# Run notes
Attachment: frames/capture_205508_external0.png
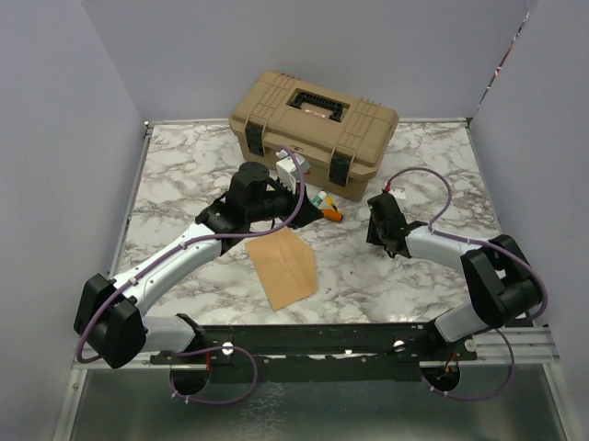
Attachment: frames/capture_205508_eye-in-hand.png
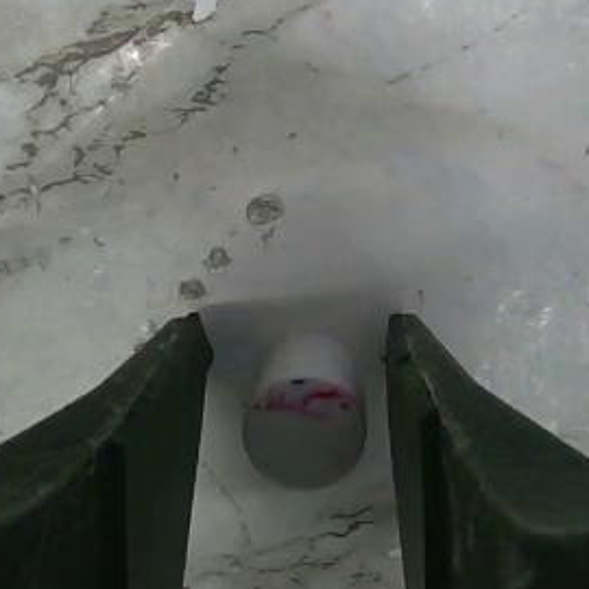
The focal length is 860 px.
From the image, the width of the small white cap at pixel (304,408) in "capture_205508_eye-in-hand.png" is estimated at 0.7 in.
